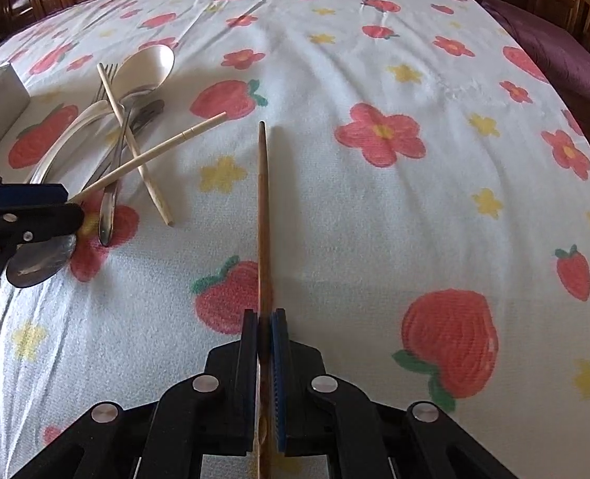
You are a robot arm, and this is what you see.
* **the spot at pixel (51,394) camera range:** 10.9 cm
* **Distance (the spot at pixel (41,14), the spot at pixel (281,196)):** 183.1 cm
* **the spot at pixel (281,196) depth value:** 16.3 cm
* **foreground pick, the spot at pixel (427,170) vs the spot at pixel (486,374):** the spot at pixel (486,374)
